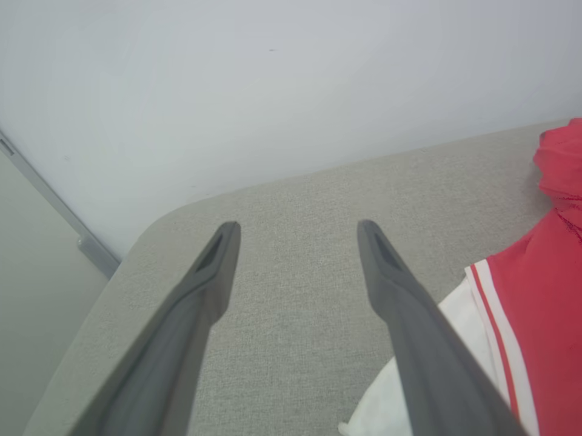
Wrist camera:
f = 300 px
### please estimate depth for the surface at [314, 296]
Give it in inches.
Around 11.1 inches.

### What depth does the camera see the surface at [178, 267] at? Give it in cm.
Around 38.7 centimetres.

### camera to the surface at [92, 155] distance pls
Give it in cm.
Around 68.2 centimetres.

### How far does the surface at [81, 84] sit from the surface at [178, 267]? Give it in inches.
Around 18.1 inches.

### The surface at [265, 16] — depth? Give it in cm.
Around 49.4 centimetres.

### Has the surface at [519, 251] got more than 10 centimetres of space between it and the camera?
Yes.

